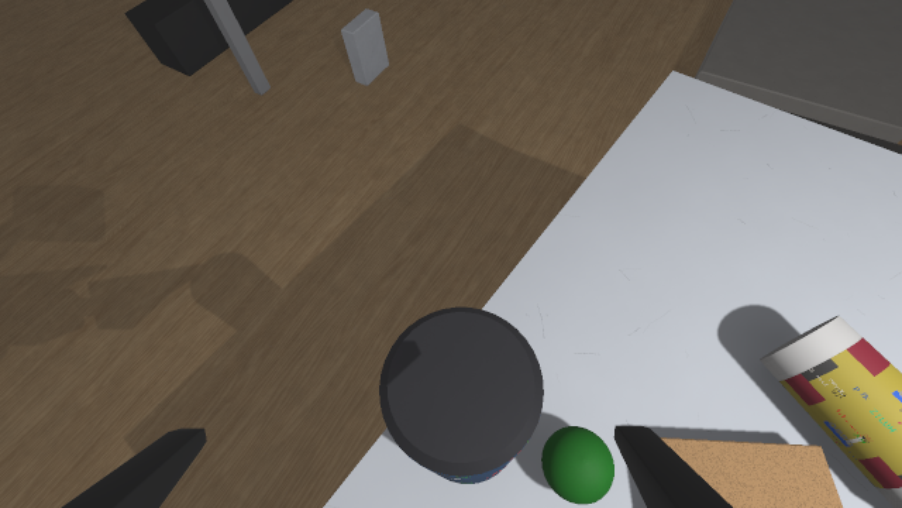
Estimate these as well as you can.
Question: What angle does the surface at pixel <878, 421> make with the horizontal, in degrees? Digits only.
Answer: 41

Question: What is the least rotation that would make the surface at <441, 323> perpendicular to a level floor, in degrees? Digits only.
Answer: 89

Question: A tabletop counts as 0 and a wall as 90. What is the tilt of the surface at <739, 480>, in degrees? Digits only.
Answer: 0

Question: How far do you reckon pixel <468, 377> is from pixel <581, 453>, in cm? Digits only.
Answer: 10

